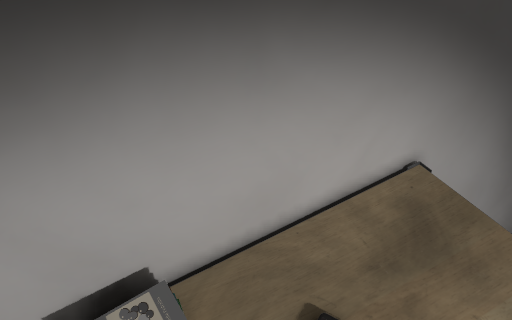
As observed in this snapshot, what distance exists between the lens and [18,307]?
68.6cm

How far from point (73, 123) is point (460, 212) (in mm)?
732

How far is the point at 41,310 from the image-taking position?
28.05 inches

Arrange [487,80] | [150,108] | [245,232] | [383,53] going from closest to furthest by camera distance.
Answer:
[150,108], [383,53], [245,232], [487,80]

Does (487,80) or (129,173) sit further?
(487,80)

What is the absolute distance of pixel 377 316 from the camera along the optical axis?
71.8cm

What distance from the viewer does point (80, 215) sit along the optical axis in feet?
2.115

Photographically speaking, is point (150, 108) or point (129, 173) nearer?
point (150, 108)

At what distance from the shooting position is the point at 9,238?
61.0 centimetres

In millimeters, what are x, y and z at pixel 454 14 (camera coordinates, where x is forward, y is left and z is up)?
(785, -363, 266)

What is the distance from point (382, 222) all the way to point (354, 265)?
0.121 m

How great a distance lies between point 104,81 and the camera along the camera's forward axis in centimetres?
54.9

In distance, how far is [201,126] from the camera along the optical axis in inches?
25.92

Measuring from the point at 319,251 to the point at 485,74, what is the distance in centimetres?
53.4

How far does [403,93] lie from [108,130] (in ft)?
1.835

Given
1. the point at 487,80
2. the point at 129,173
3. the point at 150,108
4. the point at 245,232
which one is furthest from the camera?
the point at 487,80

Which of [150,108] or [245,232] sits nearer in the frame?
[150,108]

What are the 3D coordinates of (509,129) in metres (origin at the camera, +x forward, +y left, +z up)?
(1.125, -0.664, 0.080)

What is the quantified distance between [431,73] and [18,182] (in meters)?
0.745

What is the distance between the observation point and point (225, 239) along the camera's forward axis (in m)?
0.833

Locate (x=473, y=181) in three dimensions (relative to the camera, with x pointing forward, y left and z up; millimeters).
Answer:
(1194, -605, -60)

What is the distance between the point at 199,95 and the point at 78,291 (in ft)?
1.306

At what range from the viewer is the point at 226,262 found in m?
0.835
